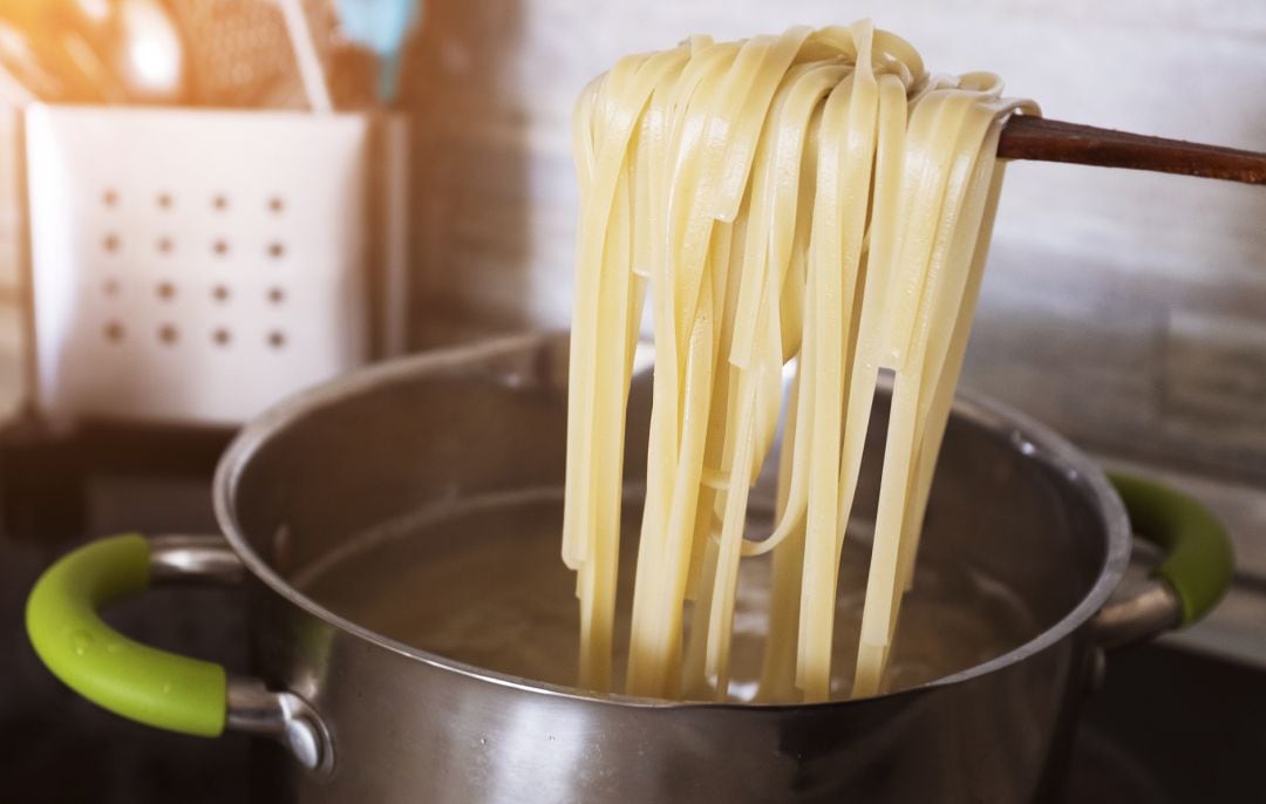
The cooked pasta appears at a camera distance of 0.442 meters.
Point (x=691, y=312) appears at a camera distance of 0.446 meters.
The pot handle at (x=154, y=667) appears at a camera distance of 0.435 meters.
